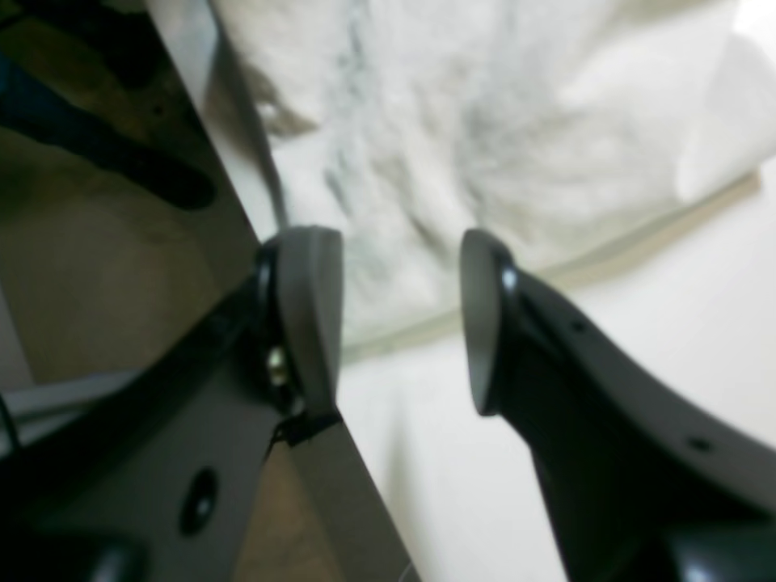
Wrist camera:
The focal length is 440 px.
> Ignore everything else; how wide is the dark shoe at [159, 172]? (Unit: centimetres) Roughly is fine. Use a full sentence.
To grasp the dark shoe at [159, 172], the gripper must open about 9 cm.
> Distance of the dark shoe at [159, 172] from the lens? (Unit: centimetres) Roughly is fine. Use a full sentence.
The camera sees the dark shoe at [159, 172] at a depth of 99 cm.
